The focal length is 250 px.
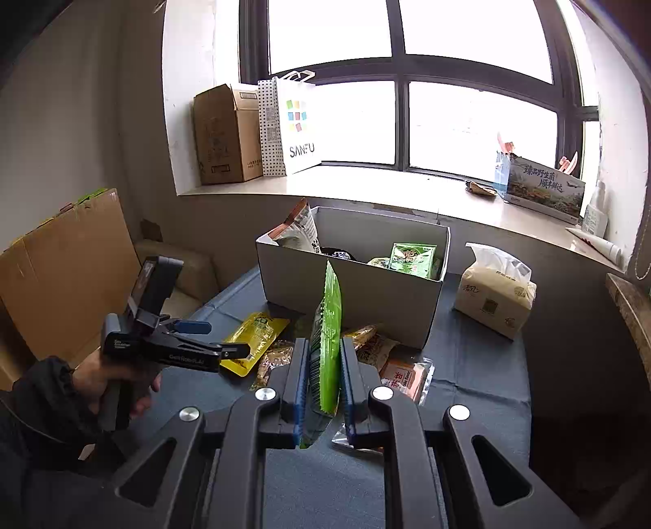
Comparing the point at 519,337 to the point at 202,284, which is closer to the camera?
the point at 519,337

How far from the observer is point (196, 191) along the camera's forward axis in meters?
0.81

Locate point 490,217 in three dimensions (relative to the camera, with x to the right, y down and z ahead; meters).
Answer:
(0.381, -0.146, 0.458)

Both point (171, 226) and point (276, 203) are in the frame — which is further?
point (171, 226)

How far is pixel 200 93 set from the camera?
0.67m

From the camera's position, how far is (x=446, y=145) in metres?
0.82

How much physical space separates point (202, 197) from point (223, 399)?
0.71m

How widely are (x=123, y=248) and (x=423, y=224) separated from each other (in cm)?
100.7

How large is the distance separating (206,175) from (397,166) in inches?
31.16

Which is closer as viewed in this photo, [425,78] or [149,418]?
[149,418]

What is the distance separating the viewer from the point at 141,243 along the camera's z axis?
3.577 feet

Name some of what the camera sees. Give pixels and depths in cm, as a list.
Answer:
- green snack packet [326, 342]: 10.6 cm

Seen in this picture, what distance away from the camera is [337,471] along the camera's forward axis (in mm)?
204

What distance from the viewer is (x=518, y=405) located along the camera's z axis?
8.90 inches

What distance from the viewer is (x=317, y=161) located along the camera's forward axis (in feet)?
3.44

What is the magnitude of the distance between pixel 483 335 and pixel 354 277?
0.24m

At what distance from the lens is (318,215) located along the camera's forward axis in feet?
1.78

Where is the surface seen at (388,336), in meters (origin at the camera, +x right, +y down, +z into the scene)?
(0.099, 0.080, 0.353)
